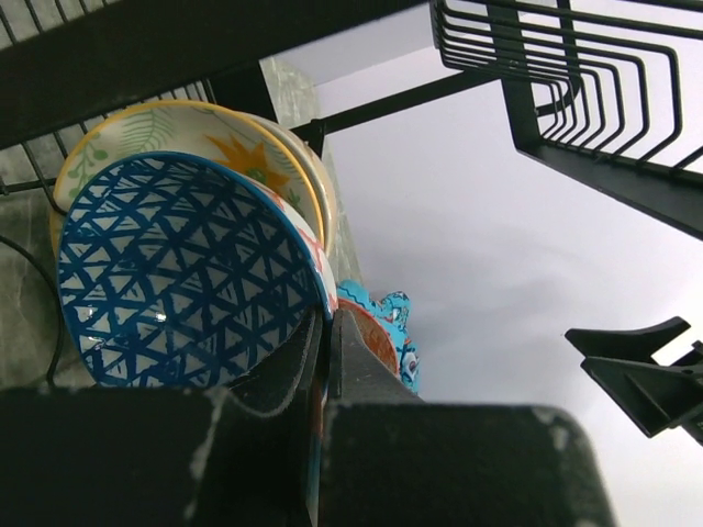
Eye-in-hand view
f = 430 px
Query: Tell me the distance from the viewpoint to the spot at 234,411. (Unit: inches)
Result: approx. 1.6 inches
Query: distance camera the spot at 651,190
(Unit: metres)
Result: approx. 0.124 metres
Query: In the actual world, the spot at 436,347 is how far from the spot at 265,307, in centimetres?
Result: approx. 63.6 centimetres
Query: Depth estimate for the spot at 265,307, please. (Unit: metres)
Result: approx. 0.182 metres
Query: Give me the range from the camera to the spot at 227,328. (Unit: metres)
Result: approx. 0.191 metres
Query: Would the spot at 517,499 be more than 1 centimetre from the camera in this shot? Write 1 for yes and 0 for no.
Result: 1
